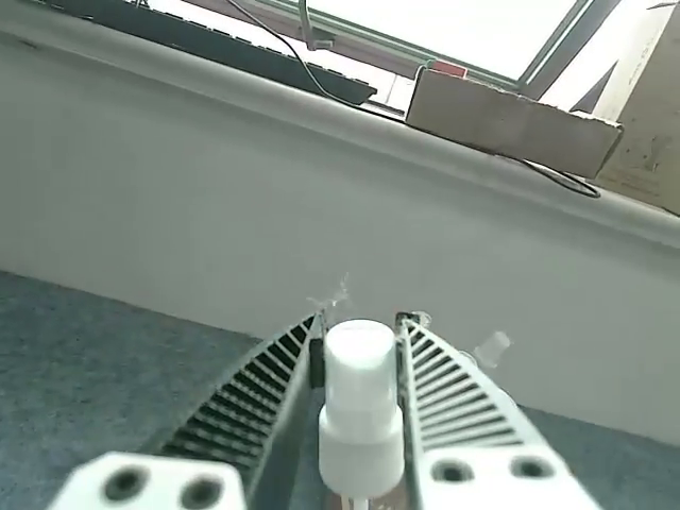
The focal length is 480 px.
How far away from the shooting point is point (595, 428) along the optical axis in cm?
57.5

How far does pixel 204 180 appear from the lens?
1.558ft

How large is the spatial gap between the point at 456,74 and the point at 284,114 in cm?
14.9

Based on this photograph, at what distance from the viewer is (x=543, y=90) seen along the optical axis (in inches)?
27.87

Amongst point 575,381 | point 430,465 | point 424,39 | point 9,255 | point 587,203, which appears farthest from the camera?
point 424,39

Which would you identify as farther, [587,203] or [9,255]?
[9,255]

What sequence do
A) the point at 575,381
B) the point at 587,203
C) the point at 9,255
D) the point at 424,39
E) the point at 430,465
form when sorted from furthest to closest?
the point at 424,39, the point at 575,381, the point at 9,255, the point at 587,203, the point at 430,465

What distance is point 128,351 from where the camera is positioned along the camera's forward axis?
0.450 m

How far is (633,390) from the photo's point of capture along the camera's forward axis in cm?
56.3

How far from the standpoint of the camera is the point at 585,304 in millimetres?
521

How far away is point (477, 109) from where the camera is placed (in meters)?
0.389

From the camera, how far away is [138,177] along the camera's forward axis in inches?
18.72

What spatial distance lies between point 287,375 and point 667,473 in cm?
60.4

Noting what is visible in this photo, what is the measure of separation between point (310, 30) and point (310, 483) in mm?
558

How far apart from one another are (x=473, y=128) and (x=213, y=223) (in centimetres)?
26.9

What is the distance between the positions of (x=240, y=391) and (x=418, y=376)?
1.48 inches

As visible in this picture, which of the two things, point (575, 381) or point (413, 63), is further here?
point (413, 63)

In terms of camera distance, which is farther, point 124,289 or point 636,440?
point 636,440

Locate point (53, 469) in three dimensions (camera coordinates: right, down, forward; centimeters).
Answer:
(-19.0, 14.2, 31.8)

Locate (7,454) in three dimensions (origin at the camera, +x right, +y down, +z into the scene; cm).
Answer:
(-22.0, 13.2, 31.7)

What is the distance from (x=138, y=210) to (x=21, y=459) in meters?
0.250

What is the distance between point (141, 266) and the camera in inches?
20.09

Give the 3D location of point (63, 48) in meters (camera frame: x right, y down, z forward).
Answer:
(-0.239, -0.178, 0.414)
